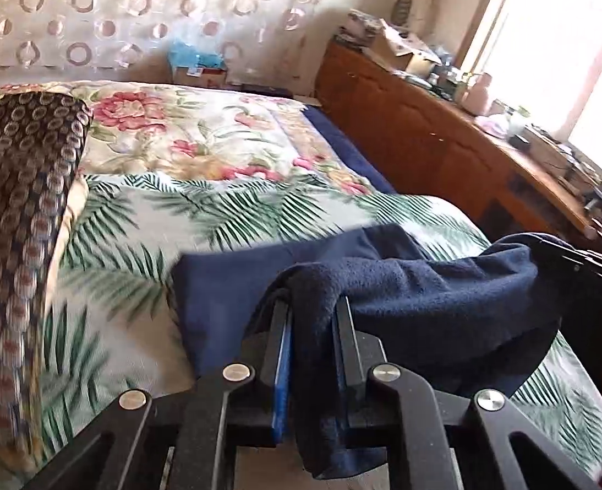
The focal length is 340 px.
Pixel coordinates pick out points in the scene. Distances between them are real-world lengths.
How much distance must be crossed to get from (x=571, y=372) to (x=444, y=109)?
4.363ft

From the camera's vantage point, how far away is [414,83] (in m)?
1.498

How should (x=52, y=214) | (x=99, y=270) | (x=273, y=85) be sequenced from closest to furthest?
(x=52, y=214), (x=99, y=270), (x=273, y=85)

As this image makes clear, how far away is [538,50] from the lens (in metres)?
1.206

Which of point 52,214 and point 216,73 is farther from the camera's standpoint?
point 216,73

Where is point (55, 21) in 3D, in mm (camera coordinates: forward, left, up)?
(1122, 1298, 1124)

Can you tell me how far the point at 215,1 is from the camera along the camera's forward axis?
57.77 inches

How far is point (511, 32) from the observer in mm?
1307

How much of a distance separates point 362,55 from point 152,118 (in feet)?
4.293

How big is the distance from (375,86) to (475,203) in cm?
84.6

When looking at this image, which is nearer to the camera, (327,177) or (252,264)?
(252,264)

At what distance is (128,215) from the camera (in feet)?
0.912

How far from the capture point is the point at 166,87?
1.130 metres

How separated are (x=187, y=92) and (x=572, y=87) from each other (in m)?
1.769

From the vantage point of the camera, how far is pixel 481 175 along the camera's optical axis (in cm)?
124.5

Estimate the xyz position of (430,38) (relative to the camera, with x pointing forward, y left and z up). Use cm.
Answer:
(167.5, -77.9, 124.0)

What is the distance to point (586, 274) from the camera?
0.207 m

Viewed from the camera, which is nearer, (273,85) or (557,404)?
(557,404)

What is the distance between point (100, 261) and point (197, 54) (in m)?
1.727

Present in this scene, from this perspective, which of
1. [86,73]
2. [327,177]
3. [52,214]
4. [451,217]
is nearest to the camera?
[52,214]

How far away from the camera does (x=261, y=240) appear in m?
0.313

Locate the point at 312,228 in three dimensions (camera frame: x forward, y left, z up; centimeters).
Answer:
(34.9, -1.2, 1.7)

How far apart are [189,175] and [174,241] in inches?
22.14
